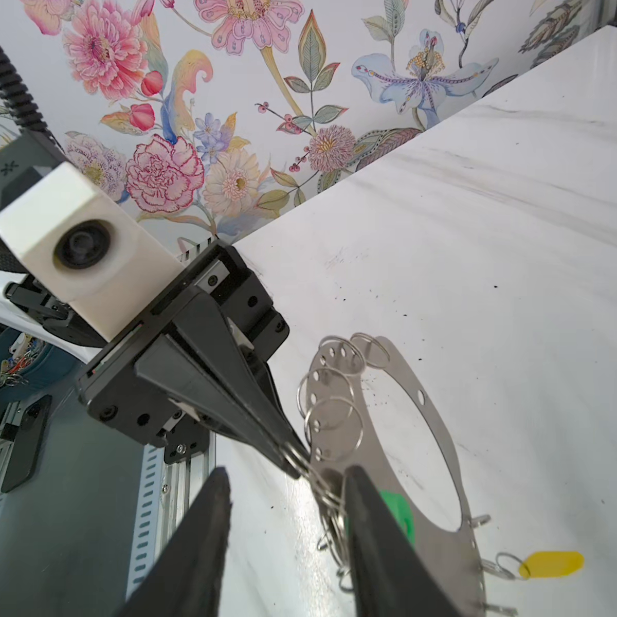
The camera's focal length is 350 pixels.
Question: Is the yellow tag @ (x=551, y=564) less than 0.2 metres away from the gripper tips or not?
Answer: no

